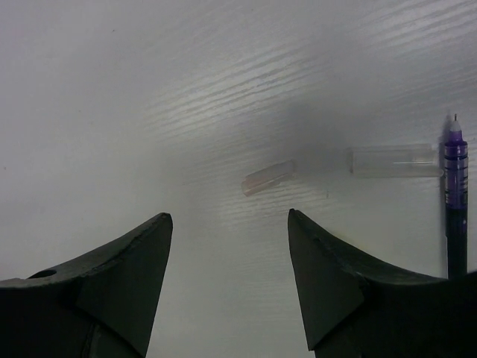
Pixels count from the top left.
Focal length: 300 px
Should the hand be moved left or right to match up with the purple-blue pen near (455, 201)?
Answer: right
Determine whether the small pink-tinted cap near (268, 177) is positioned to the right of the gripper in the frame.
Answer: yes
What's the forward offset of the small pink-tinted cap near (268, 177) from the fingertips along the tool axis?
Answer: 3.9 cm
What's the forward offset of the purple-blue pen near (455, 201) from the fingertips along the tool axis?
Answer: 0.7 cm
